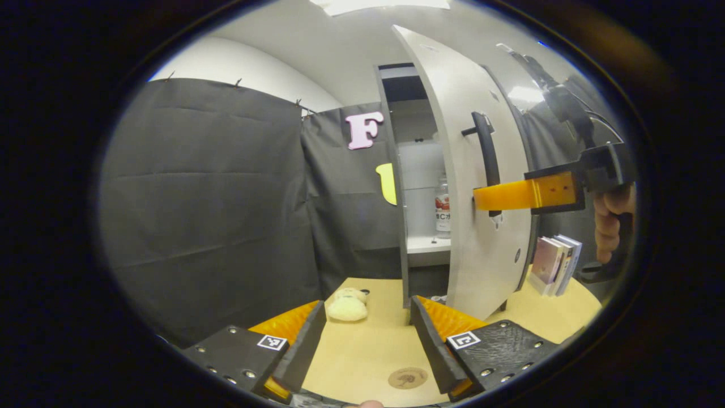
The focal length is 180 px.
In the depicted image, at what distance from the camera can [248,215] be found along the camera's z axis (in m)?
0.783

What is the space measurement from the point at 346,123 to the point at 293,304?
56.46 inches

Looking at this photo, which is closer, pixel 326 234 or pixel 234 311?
pixel 234 311

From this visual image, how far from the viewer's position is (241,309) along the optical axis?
0.598m

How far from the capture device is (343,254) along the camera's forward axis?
1.155 meters

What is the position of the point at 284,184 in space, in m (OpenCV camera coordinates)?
(-0.483, -0.162, 1.042)

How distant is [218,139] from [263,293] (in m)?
0.924

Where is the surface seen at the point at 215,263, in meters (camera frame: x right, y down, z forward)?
(-0.640, 0.277, 0.563)

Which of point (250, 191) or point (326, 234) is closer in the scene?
point (250, 191)

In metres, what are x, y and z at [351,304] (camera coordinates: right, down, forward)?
(-0.035, 0.363, 0.522)

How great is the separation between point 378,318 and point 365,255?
24.22 inches

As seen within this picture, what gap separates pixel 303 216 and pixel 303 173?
0.342 meters

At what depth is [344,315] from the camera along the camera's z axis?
19.21 inches

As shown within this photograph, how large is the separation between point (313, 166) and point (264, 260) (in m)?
0.764

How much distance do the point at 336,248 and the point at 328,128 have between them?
982mm

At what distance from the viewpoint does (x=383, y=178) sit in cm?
110.1

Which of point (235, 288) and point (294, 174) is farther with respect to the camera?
point (294, 174)

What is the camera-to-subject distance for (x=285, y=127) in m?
1.077

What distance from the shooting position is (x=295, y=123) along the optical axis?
118.8cm

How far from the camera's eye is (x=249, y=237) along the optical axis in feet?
2.527

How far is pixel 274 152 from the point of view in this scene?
981mm
